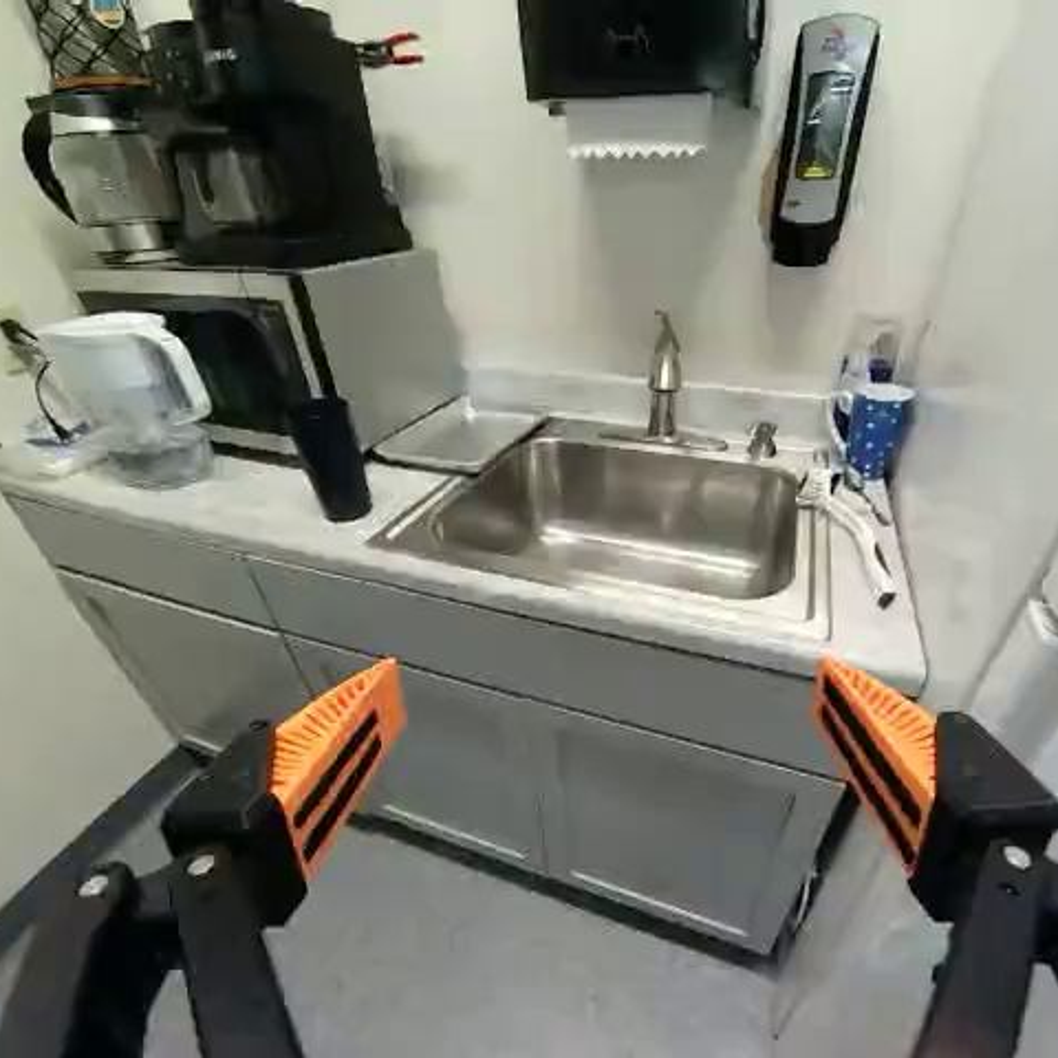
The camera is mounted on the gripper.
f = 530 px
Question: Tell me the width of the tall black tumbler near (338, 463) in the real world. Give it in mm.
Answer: 79 mm

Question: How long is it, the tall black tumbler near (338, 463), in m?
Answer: 0.187 m

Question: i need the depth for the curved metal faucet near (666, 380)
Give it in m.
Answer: 0.976 m

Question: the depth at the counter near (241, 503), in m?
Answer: 0.871 m

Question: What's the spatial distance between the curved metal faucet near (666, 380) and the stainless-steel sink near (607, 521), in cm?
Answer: 31.5 cm

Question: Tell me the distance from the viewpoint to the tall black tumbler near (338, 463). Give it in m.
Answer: 0.771 m

